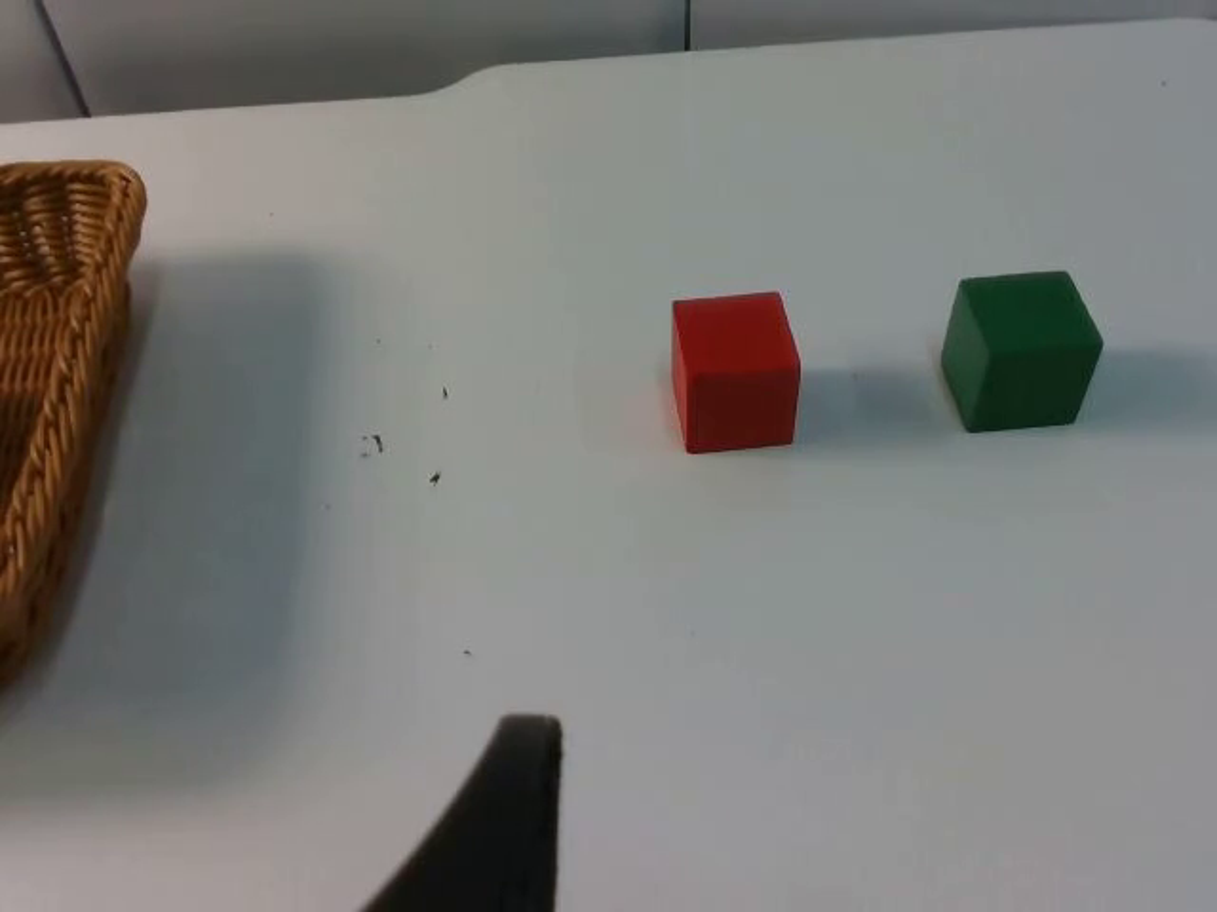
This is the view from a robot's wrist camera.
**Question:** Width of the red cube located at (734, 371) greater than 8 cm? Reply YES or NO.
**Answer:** NO

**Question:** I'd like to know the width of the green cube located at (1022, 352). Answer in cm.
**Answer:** 7.2

